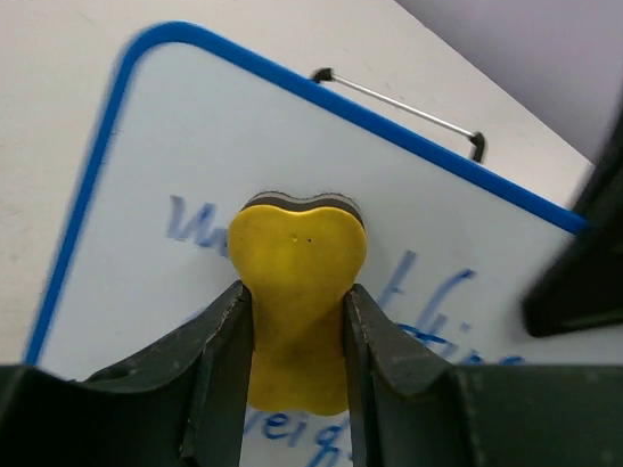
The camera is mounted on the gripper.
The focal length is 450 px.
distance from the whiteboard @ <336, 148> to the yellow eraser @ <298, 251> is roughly 0.035 m
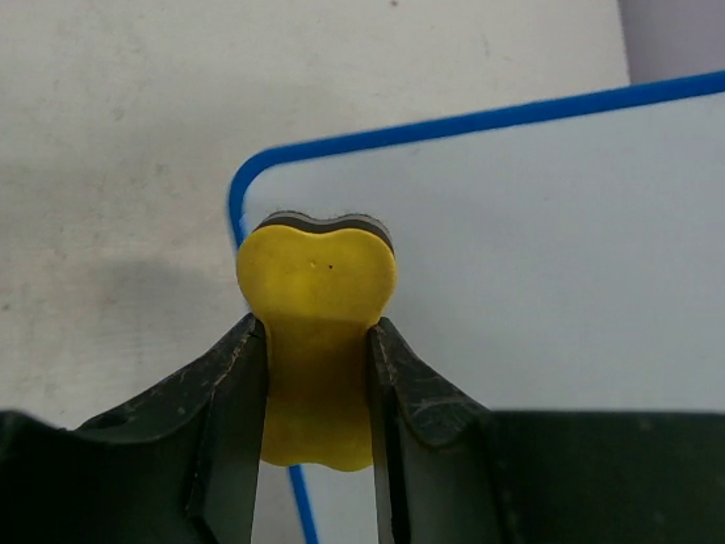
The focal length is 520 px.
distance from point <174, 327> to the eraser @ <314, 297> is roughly 0.185 m
